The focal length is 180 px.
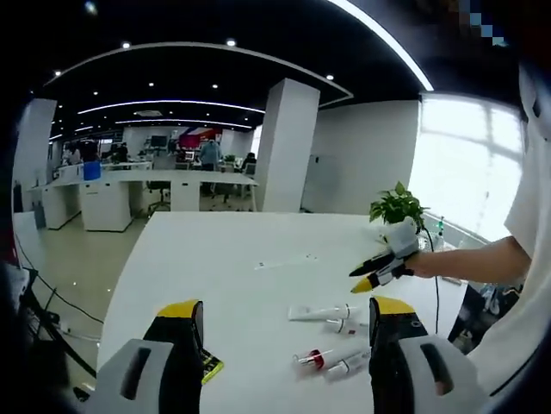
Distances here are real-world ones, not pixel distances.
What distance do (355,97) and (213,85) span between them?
298.0 centimetres

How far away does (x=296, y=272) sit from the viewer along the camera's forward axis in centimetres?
59.8

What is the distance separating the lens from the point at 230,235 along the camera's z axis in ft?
2.538

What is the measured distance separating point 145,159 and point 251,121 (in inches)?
138.12

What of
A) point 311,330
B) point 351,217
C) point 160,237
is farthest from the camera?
point 351,217

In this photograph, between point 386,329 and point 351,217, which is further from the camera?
point 351,217

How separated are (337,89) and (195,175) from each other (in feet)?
9.073

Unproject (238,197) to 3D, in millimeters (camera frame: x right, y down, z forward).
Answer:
(-973, -440, 3889)

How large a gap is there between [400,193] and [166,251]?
4.104 ft

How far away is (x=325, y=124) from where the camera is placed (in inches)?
135.77

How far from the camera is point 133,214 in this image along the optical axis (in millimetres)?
2251

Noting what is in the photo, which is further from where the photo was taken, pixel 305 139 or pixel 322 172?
pixel 322 172

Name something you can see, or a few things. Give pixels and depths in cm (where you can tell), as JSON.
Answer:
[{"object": "long white tube", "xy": [320, 311], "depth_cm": 42.8}, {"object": "shorter white tube", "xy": [343, 326], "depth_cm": 37.0}, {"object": "small white tube", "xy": [349, 366], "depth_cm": 24.7}, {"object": "red-capped tube", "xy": [315, 357], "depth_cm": 26.9}, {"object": "yellow-and-black packet", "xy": [210, 369]}, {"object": "white table", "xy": [215, 259], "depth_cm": 58.1}]

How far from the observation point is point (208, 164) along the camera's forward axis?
3694 millimetres

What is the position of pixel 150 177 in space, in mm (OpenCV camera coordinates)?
(-1790, -549, 1923)

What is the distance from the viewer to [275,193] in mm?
2930

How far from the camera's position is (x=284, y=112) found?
8.062ft

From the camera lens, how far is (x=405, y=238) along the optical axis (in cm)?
30.7
